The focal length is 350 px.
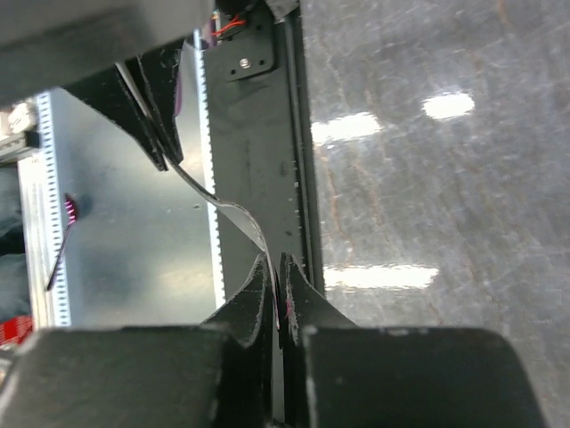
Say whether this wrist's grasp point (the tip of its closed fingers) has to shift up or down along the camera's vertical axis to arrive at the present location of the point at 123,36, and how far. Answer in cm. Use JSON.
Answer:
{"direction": "up", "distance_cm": 6.8}

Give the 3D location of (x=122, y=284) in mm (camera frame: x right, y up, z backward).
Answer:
(-250, -108, -538)

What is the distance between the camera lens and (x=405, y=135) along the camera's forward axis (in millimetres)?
332

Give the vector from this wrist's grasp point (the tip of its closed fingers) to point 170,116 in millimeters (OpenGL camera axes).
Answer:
(-49, 65, -6)

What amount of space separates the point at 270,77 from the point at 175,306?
0.328 meters

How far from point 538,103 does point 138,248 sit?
505 millimetres

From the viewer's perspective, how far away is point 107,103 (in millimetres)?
129

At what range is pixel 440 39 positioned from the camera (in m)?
0.313

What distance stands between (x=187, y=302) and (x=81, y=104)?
375mm

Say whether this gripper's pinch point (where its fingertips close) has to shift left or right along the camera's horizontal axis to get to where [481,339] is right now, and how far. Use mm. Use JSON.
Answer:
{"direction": "right", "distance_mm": 21}

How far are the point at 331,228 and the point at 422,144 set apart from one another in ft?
0.400

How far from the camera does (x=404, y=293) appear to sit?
1.112 ft

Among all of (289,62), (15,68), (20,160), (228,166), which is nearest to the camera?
(15,68)

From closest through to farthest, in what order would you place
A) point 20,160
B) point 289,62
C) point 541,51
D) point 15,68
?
1. point 15,68
2. point 541,51
3. point 289,62
4. point 20,160

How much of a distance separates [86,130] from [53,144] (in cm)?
10.0

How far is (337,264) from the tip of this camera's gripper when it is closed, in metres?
0.232

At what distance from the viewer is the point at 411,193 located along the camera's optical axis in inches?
13.05

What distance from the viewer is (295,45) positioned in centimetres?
38.6

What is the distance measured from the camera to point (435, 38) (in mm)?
314

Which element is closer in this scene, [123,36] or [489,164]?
[123,36]

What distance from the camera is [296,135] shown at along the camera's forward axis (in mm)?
387

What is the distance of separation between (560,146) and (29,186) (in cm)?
80.1

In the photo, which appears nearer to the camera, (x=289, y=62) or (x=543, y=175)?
(x=543, y=175)

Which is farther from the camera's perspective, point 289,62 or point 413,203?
point 289,62

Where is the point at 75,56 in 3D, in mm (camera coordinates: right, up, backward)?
(-54, 41, -89)

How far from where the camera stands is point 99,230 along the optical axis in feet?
1.837

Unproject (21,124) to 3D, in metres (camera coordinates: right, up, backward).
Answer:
(-0.482, 0.167, -0.635)
